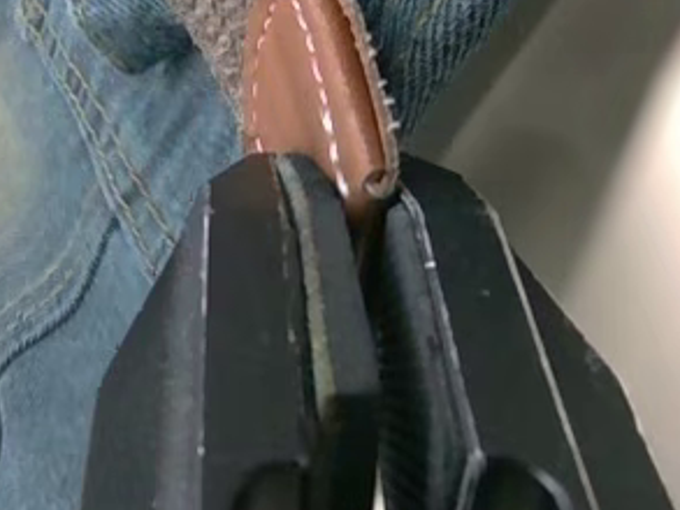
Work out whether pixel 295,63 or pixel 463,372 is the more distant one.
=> pixel 295,63
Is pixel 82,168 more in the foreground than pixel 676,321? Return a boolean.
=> false
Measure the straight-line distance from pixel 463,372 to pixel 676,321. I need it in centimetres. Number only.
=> 4.5
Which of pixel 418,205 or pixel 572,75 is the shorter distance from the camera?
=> pixel 418,205
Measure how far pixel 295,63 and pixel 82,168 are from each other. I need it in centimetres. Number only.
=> 10.3
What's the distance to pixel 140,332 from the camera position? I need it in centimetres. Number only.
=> 6.7
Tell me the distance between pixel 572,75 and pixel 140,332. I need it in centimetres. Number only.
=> 6.5
